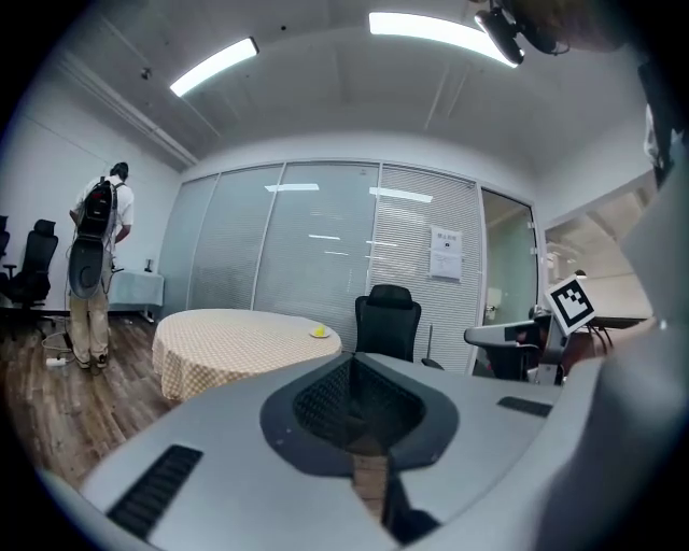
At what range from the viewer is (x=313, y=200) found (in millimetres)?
1535

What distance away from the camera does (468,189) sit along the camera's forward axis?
4.657ft

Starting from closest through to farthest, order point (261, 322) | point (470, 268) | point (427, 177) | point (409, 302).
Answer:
point (261, 322) → point (409, 302) → point (470, 268) → point (427, 177)

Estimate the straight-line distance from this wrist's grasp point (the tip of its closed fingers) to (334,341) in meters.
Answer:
0.800

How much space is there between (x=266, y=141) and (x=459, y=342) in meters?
3.259

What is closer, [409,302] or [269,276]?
[409,302]

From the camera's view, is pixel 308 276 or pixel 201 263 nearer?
pixel 308 276

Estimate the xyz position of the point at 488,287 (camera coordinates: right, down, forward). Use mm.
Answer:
(1408, 130, 1320)

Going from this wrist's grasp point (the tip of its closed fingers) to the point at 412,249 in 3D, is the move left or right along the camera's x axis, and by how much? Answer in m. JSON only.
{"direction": "right", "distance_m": 0.588}

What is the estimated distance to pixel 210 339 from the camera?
0.537 m

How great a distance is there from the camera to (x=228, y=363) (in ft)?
1.370

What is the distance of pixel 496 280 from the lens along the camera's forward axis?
4.336ft

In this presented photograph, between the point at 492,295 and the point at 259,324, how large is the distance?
6.715 feet

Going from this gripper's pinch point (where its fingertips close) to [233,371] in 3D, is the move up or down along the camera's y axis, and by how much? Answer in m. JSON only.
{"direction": "down", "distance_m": 0.236}

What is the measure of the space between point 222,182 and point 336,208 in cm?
170.5

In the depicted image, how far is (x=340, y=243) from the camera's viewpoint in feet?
4.793

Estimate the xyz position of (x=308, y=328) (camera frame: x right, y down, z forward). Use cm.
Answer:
(-25.1, 35.2, 101.4)

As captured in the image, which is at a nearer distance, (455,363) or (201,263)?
(455,363)

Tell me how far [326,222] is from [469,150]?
202.7cm

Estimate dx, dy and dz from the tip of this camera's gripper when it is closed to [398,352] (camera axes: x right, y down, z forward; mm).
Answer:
(379, 528, 1007)

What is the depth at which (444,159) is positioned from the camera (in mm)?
1457

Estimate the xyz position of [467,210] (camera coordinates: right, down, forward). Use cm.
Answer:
(125.4, -67.2, 139.7)

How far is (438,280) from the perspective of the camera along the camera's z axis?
1.352m

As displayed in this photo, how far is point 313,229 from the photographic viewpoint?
1.499 meters

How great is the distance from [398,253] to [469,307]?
85.5 cm

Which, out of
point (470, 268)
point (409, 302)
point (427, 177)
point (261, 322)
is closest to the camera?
point (261, 322)

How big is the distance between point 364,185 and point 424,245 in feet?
2.748
